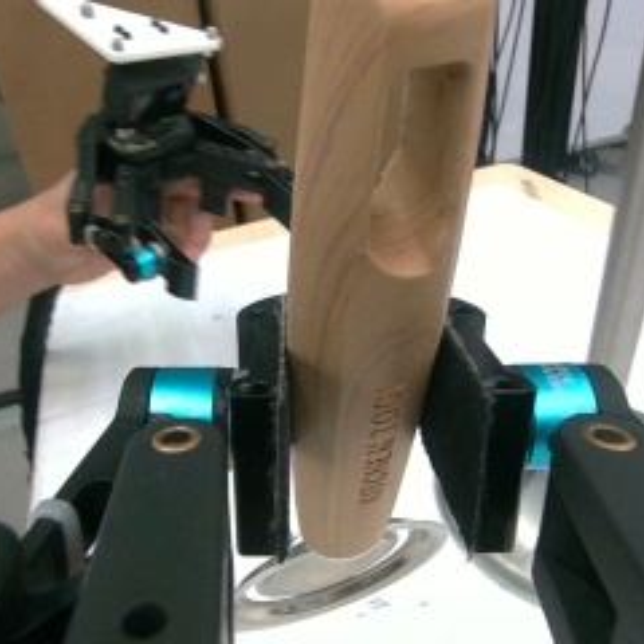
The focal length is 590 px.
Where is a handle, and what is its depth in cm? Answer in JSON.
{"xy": [363, 36], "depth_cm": 6.1}
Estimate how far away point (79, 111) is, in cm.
171.4
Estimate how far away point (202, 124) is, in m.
0.343
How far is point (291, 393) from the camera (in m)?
0.095
